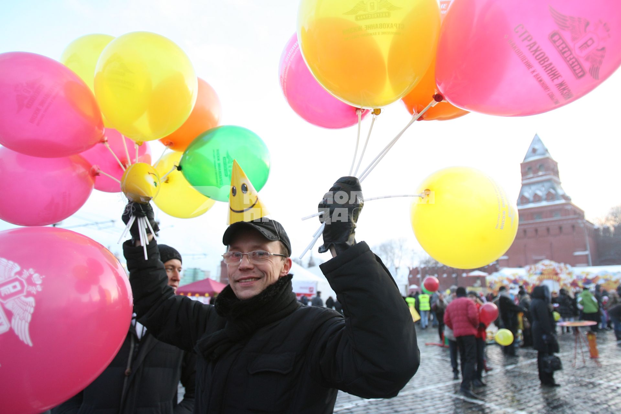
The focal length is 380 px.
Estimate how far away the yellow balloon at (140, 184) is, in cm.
220.1
